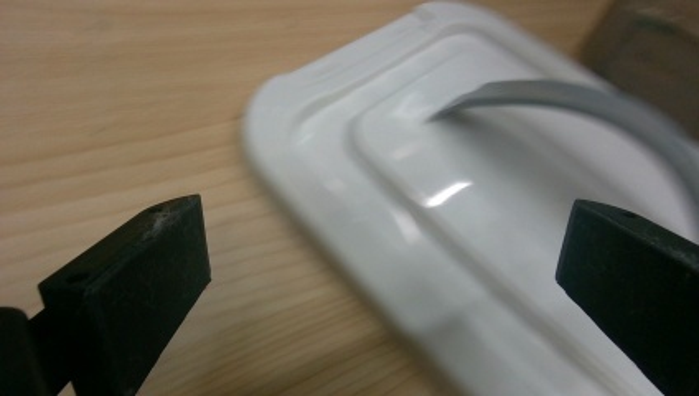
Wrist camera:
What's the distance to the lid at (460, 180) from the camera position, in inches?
approximately 5.7 inches

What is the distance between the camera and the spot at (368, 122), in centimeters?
approximately 15.1 centimeters

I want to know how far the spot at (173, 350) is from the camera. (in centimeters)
approximately 10.9 centimeters

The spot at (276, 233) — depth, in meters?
approximately 0.132 meters

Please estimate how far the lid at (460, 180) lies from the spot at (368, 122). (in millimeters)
approximately 45 millimeters

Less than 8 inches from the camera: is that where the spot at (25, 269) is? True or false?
true

